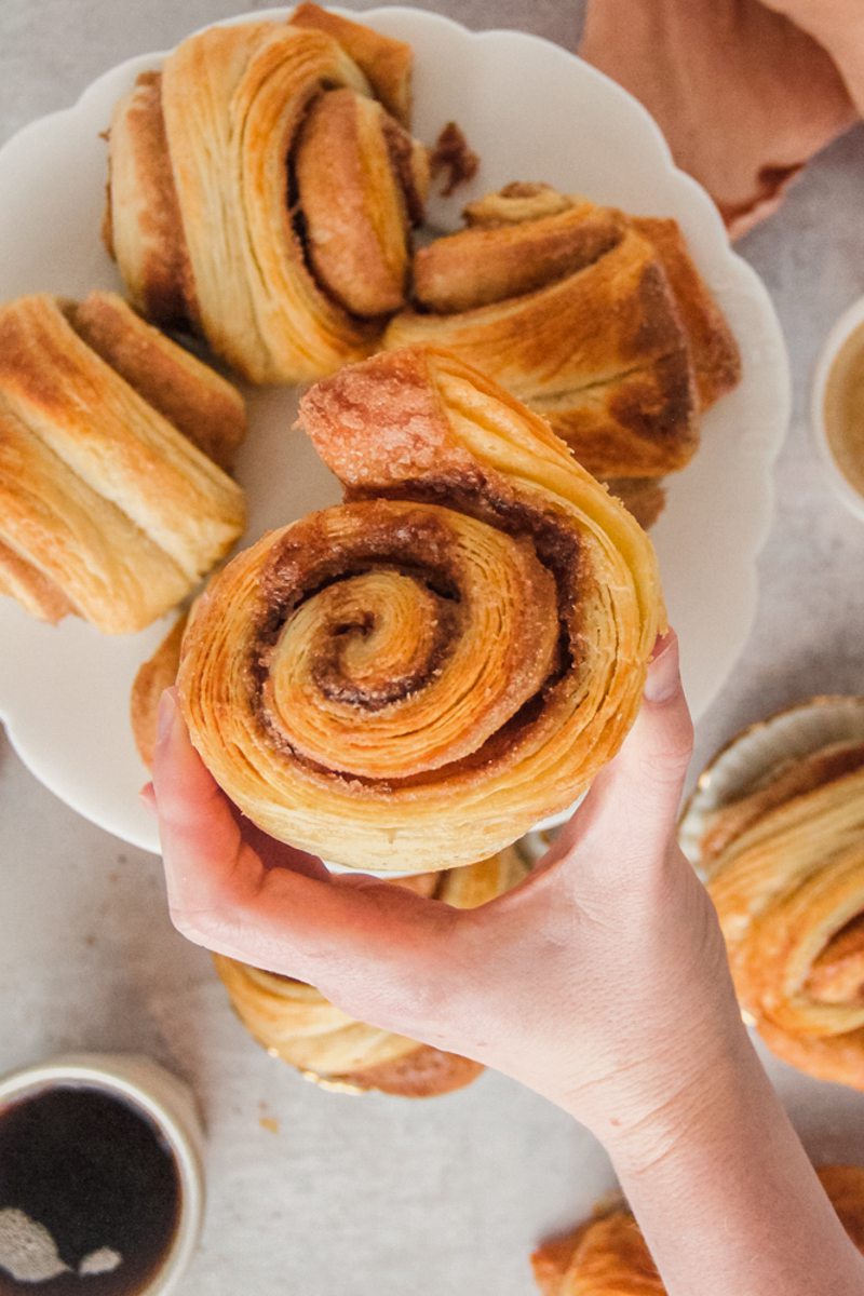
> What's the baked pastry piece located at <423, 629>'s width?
~11.5 centimeters
